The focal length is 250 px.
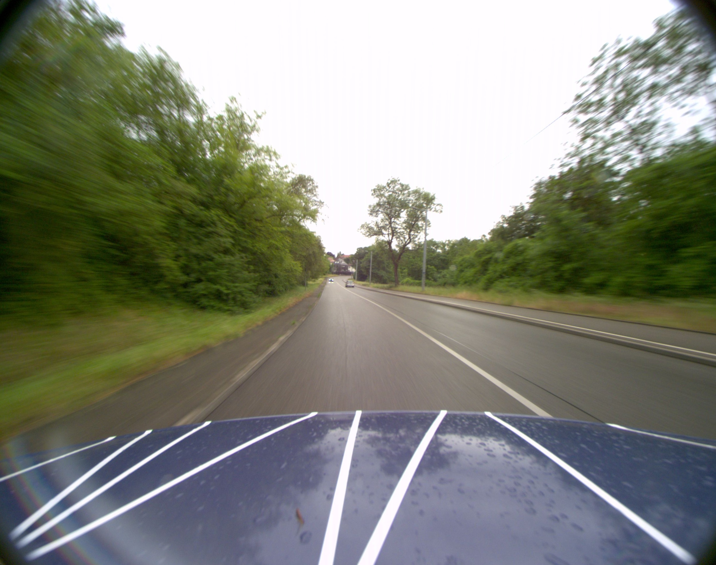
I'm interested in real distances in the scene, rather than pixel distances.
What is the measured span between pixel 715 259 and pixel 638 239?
8.67ft

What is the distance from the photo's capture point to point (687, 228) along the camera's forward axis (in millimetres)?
9623

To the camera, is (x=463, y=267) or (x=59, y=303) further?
(x=463, y=267)

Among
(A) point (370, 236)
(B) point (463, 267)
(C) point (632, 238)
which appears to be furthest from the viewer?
(A) point (370, 236)

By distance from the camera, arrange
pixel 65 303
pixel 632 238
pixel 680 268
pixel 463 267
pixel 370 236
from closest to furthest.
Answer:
pixel 65 303
pixel 680 268
pixel 632 238
pixel 463 267
pixel 370 236

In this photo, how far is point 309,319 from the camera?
37.7ft

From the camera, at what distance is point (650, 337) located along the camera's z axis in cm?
623

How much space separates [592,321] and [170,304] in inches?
592

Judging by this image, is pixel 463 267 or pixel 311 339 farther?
pixel 463 267

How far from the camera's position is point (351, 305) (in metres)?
17.0

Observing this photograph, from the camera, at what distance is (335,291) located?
120 feet

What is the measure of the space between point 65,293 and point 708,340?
1463 centimetres

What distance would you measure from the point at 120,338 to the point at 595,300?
1550cm

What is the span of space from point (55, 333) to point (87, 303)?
57.6 inches

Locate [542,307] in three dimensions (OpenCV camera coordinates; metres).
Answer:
(8.15, 0.99, 11.20)

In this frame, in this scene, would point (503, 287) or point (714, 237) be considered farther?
point (503, 287)

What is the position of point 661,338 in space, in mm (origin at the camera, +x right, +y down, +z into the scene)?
(7262, 1278, 6052)

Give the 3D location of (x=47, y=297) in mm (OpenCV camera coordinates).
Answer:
(-6632, 263, 5346)

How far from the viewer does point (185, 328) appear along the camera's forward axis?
24.5 ft

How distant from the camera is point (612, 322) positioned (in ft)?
26.5

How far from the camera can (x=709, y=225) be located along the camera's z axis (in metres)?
8.97

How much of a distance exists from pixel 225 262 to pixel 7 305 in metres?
5.47

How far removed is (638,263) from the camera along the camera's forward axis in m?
10.6
